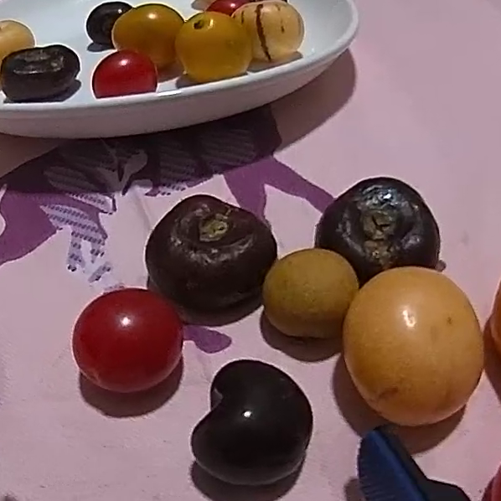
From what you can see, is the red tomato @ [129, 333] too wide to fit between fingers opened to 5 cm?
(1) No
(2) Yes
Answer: (1) No
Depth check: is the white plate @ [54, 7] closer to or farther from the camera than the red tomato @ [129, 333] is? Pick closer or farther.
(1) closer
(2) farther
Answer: (2) farther
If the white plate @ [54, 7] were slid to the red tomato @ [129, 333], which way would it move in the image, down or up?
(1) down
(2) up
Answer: (1) down
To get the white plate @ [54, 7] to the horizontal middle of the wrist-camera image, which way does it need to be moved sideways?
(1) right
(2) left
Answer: (1) right
